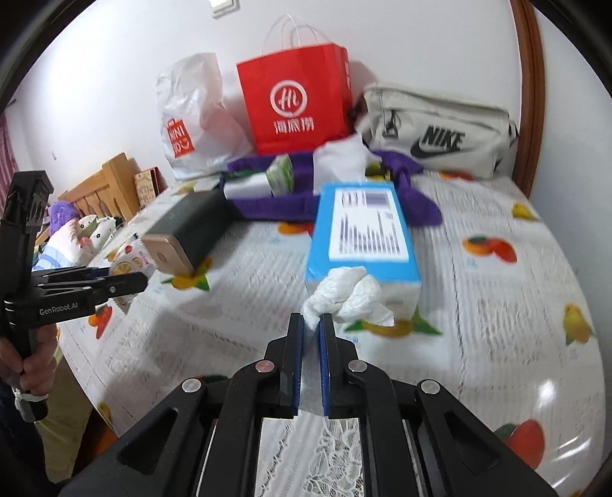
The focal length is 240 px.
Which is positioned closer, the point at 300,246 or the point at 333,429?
the point at 333,429

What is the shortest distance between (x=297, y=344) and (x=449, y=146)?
472 mm

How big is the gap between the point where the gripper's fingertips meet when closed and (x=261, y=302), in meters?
0.117

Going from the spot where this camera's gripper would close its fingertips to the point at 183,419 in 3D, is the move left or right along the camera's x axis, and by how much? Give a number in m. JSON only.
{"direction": "left", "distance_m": 0.037}

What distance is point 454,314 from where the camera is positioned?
189 millimetres

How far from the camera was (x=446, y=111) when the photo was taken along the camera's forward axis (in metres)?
0.343

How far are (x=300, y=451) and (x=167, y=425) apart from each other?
123 mm

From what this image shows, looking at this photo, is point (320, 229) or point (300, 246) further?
point (300, 246)

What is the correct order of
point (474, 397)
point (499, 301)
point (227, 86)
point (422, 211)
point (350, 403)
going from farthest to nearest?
1. point (227, 86)
2. point (422, 211)
3. point (499, 301)
4. point (474, 397)
5. point (350, 403)

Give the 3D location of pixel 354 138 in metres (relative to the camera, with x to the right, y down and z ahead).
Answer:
(0.067, -0.187, 0.322)

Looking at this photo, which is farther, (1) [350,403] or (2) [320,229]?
(2) [320,229]

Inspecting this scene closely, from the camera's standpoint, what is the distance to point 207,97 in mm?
404

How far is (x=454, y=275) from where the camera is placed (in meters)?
0.223

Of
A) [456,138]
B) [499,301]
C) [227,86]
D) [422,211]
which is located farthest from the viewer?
[227,86]

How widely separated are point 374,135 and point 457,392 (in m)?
0.483

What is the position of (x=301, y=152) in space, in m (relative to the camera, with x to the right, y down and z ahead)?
(-0.020, -0.228, 0.461)

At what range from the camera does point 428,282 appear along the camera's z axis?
22.3 cm

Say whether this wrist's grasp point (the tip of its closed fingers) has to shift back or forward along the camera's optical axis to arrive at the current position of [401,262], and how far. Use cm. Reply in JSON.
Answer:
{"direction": "forward", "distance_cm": 4.2}

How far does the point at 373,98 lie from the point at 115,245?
63.1 centimetres

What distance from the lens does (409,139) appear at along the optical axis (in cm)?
39.3

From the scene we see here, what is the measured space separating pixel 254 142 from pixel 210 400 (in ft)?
2.030

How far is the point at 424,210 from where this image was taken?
0.286 metres

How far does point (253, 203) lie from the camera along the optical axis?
0.322 m

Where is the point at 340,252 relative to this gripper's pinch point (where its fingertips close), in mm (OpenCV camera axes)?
(23, -43, 57)

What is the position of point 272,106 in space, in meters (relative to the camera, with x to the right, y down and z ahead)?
(-0.086, -0.343, 0.442)

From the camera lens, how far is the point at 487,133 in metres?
0.328

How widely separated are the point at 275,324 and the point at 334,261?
0.083 m
